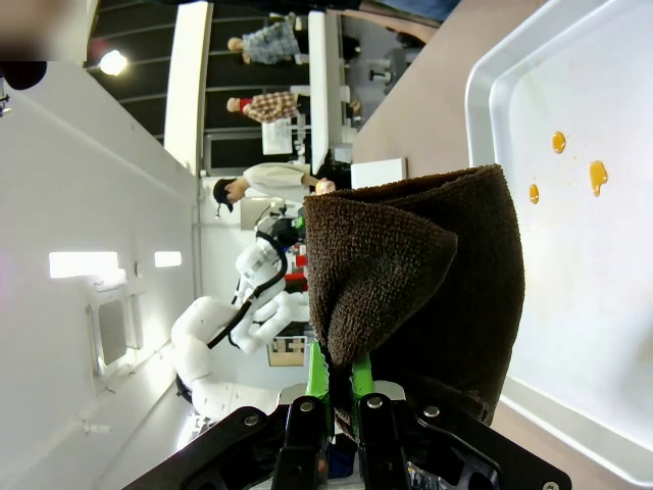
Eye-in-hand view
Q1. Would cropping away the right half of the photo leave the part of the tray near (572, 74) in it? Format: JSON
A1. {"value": "no"}

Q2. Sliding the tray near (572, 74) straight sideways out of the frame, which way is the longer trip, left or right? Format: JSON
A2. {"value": "left"}

